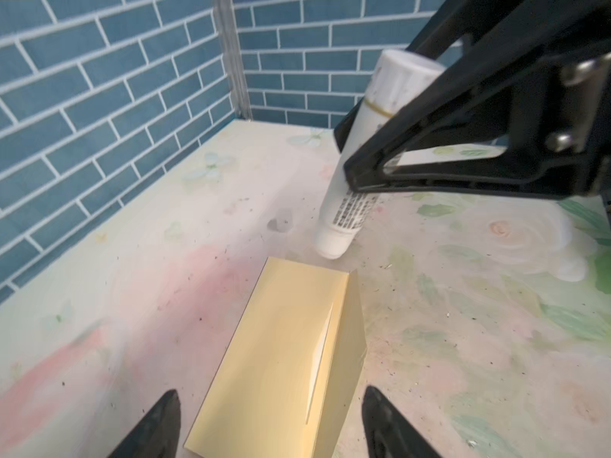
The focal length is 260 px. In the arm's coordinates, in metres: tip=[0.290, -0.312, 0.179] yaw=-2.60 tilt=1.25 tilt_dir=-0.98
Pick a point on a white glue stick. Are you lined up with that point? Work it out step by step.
White glue stick: pixel (404, 73)
Going straight down, the gripper lands: below the image
Offset right in the image ≈ 0.059 m
Offset up in the image ≈ 0.073 m
Image right, in the arm's axes = (cos(yaw), sin(yaw)) = (cos(-2.60), sin(-2.60)) = (-0.857, -0.516)
Image up, in the arm's axes = (-sin(yaw), cos(yaw)) = (0.516, -0.857)
Move = offset right * image right + offset up * image up = 0.059 * (-0.857, -0.516) + 0.073 * (0.516, -0.857) = (-0.013, -0.093) m
Goal = tip + move = (0.290, -0.312) + (-0.013, -0.093) = (0.277, -0.405) m
Distance to move = sqrt((-0.013)^2 + (-0.093)^2) = 0.094 m
Lined up (within 0.02 m)? 0.094 >= 0.02, so no
